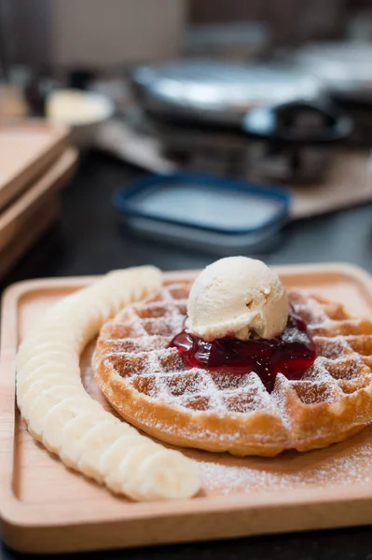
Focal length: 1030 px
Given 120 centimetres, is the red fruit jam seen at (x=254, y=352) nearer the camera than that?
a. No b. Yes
b.
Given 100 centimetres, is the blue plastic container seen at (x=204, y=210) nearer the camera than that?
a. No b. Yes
b.
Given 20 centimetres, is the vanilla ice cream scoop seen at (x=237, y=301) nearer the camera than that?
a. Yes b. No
b.
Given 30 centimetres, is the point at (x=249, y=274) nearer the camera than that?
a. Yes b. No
b.
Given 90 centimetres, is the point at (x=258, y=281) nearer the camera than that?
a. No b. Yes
b.
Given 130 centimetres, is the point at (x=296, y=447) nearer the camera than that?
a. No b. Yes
b.
